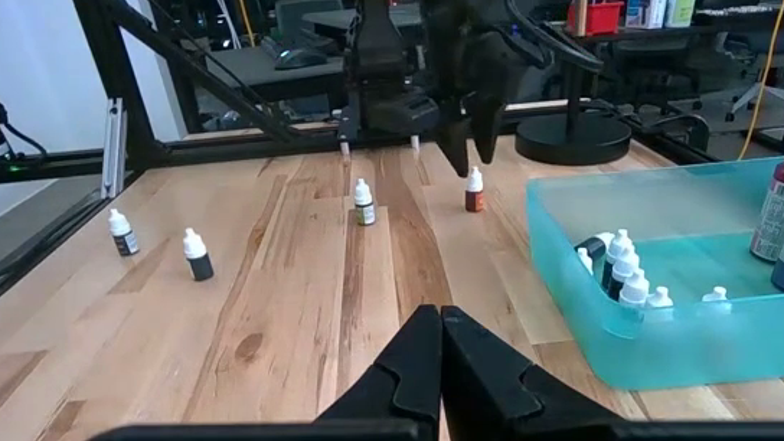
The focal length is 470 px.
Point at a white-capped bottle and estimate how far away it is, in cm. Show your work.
Position in the image: (120, 226)
Opposite edges: (113, 209), (131, 254)
Size in the image = sqrt((131 - 113)**2 + (254 - 209)**2) = 48 px
Real size ~ 4.9 cm
Distance = focal length * real size / size in the image = 470 * 4.9 / 48 = 48.0 cm
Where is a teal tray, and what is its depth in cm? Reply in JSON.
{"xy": [770, 335], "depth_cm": 25.7}
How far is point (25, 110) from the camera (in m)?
2.141
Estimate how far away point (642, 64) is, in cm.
325.6
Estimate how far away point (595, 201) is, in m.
0.408
